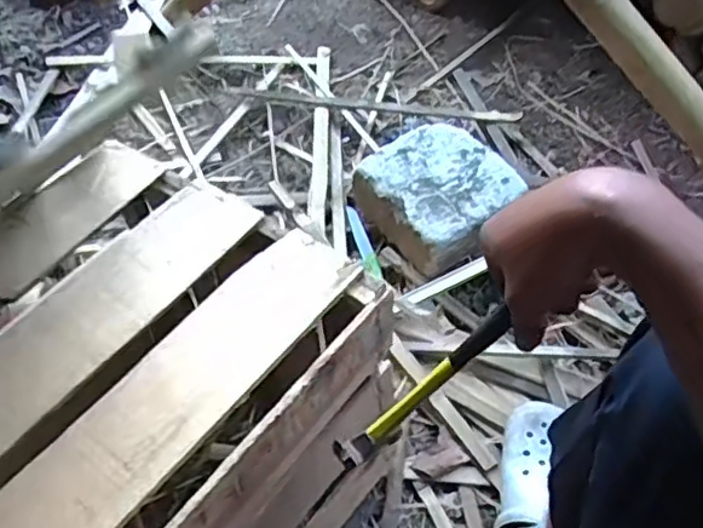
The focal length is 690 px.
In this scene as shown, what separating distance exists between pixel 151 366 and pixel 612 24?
1.888 ft

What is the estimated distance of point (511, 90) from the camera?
1300 mm

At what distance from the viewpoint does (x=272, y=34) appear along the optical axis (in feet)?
4.473

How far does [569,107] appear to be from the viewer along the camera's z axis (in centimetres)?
125.8

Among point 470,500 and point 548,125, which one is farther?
point 548,125

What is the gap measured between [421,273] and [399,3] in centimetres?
68.7

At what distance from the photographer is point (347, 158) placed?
1183mm

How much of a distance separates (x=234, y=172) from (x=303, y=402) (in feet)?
2.169

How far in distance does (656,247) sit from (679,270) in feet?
0.051

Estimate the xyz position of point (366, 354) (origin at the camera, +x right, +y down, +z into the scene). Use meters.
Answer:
(0.013, 0.081, 0.621)

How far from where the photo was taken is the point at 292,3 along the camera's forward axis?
56.36 inches

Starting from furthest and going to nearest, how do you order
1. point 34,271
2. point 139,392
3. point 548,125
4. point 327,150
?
1. point 548,125
2. point 327,150
3. point 34,271
4. point 139,392

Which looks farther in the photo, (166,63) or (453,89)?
(453,89)

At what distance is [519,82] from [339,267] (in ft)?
2.755

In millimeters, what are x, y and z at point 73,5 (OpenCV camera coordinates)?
(-549, -510, 1371)

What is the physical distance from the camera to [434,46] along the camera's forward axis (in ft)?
4.550

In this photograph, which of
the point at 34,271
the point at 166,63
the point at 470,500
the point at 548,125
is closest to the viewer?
the point at 166,63

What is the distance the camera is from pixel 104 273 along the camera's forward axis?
2.048 feet

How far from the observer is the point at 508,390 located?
3.015 ft

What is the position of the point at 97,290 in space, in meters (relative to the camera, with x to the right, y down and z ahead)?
(-0.223, 0.023, 0.611)

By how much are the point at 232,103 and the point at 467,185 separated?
0.475 metres

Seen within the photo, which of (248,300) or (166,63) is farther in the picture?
(248,300)

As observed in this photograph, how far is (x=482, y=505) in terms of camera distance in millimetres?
857
